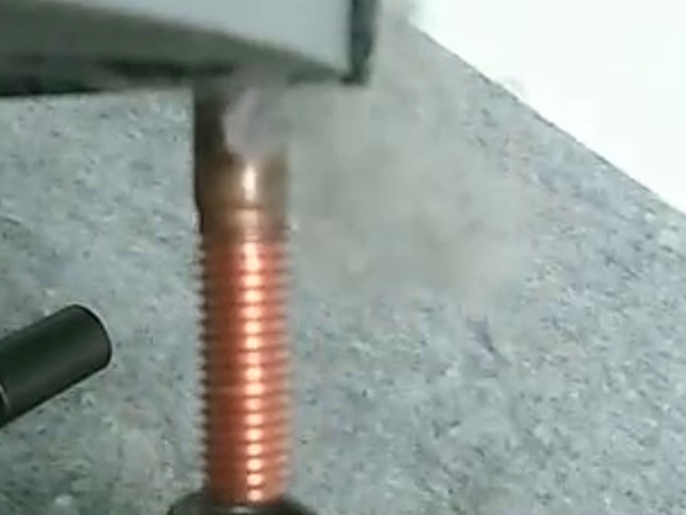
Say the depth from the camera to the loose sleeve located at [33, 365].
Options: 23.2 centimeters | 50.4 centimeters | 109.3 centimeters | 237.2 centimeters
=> 23.2 centimeters
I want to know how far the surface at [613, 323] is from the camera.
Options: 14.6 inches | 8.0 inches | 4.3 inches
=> 14.6 inches
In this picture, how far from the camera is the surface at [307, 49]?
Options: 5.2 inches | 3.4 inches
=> 3.4 inches
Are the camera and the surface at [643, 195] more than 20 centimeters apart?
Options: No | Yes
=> Yes
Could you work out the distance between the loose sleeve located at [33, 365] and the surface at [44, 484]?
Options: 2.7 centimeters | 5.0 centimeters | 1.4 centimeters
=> 2.7 centimeters
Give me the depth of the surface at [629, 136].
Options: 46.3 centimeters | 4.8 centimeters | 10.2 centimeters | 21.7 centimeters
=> 46.3 centimeters
